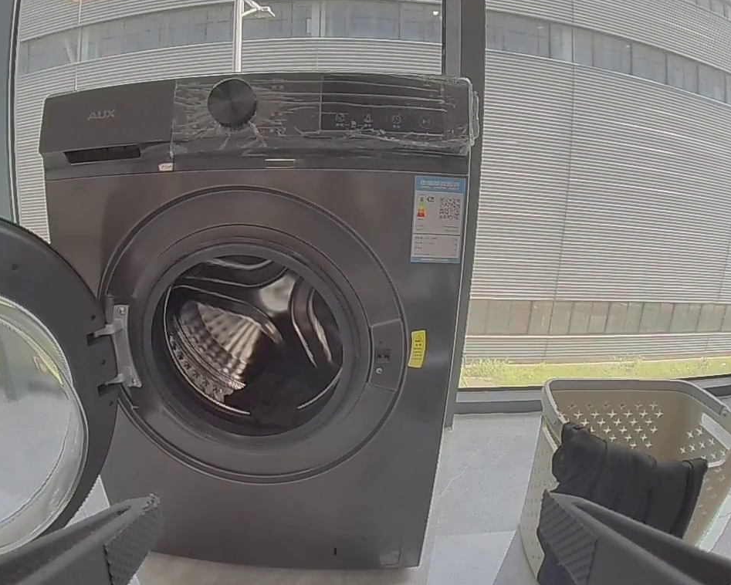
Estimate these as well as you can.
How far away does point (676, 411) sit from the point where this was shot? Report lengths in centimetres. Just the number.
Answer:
72.7
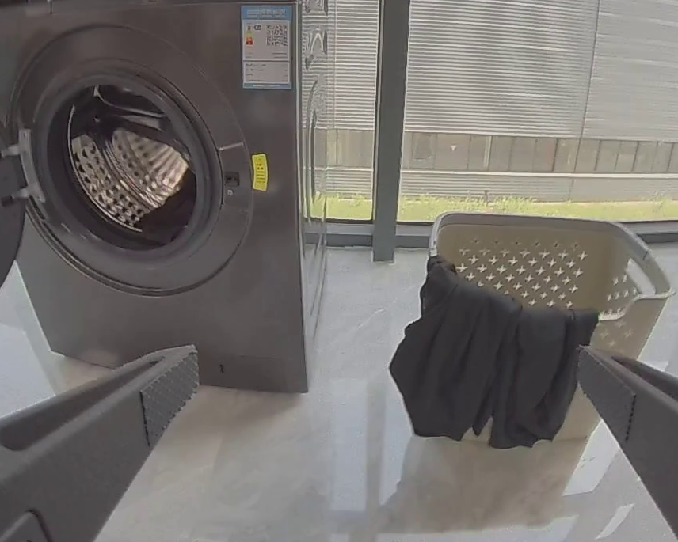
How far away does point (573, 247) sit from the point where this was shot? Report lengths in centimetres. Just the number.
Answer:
74.1
